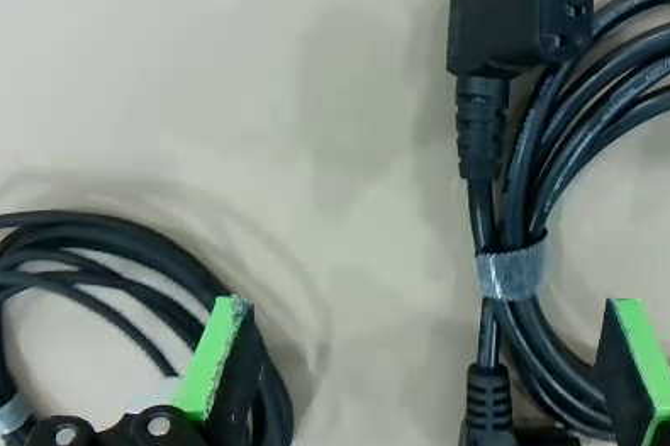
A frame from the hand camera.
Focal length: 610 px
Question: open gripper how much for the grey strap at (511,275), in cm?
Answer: 1.9 cm

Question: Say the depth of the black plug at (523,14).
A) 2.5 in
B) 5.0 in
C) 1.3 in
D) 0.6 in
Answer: B) 5.0 in

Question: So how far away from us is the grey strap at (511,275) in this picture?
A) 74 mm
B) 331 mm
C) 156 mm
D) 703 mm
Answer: C) 156 mm

